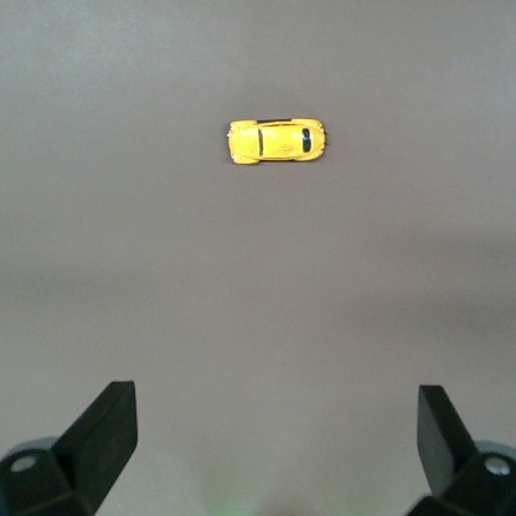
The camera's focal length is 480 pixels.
For the yellow car, the width is 44 millimeters.
Lengthwise, the yellow car comes in at around 107 millimeters.
From the lens, the yellow car is about 517 millimeters away.
